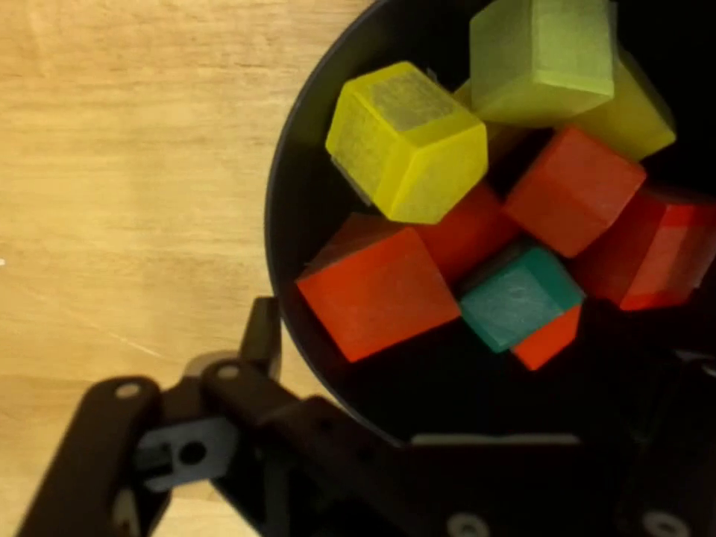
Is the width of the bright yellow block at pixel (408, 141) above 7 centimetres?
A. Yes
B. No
B
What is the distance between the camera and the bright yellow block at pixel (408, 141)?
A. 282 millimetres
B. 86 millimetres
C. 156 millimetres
C
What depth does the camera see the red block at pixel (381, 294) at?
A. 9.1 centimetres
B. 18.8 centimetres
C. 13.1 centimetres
B
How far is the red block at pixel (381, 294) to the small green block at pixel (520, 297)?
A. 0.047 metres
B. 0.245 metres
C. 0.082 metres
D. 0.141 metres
A
